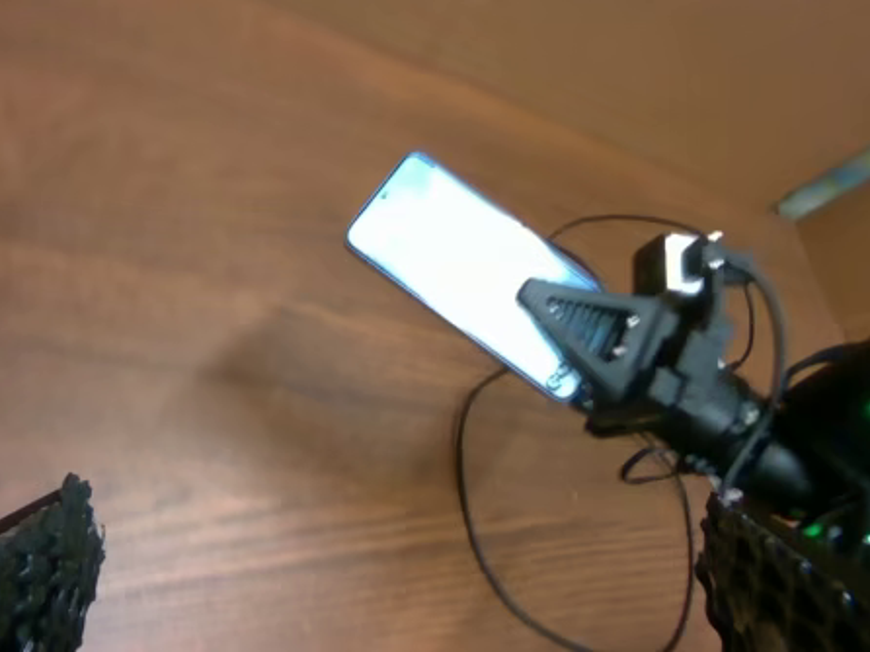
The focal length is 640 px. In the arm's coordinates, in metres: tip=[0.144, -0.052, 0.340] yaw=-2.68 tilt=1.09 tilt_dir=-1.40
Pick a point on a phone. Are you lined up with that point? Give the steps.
Phone: pixel (434, 235)
Spot straight below the gripper: (96, 645)
Gap right in the image ≈ 0.105 m
Gap up in the image ≈ 0.202 m
Image right, in the arm's axes = (cos(yaw), sin(yaw)) = (cos(-2.68), sin(-2.68)) = (-0.895, -0.445)
Image up, in the arm's axes = (-sin(yaw), cos(yaw)) = (0.445, -0.895)
Move = gap right * image right + gap up * image up = 0.105 * (-0.895, -0.445) + 0.202 * (0.445, -0.895) = (-0.004, -0.228) m
New position = tip + move = (0.144, -0.052) + (-0.004, -0.228) = (0.140, -0.280) m
Length of the move = sqrt((-0.004)^2 + (-0.228)^2) = 0.228 m
Lined up (within 0.02 m)? 0.228 >= 0.02, so no
